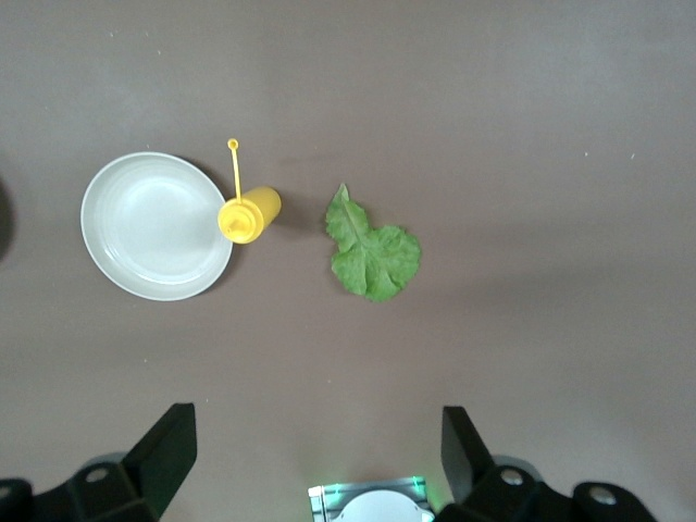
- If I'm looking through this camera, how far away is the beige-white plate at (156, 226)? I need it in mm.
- 567 mm
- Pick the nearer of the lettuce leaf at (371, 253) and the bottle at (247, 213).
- the bottle
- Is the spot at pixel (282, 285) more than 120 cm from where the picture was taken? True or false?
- false
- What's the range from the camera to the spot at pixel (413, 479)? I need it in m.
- 0.696 m
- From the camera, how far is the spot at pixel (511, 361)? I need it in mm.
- 638 mm
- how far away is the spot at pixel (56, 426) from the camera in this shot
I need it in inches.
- 25.8 in
